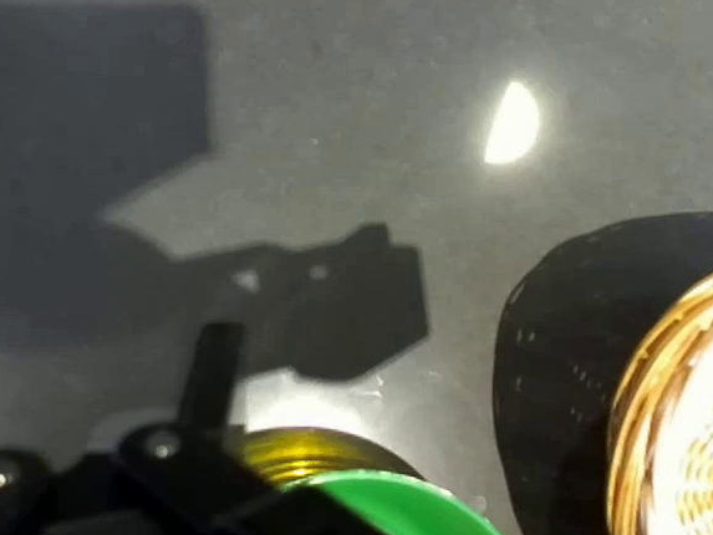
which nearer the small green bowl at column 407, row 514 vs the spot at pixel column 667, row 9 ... the small green bowl at column 407, row 514
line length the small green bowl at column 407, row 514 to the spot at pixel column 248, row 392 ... 6.5 centimeters
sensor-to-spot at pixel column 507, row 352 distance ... 32.2 centimeters
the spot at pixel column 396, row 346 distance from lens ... 31.4 centimeters
